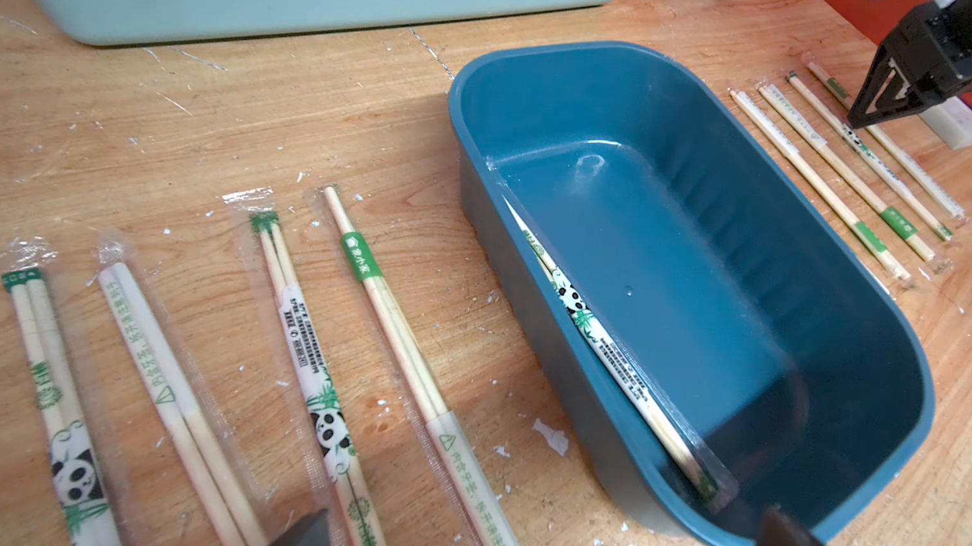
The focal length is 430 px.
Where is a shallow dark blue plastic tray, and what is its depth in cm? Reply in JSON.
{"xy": [692, 245], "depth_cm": 27.8}
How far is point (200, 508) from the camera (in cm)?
15.6
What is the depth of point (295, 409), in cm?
17.9
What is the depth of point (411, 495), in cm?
17.5
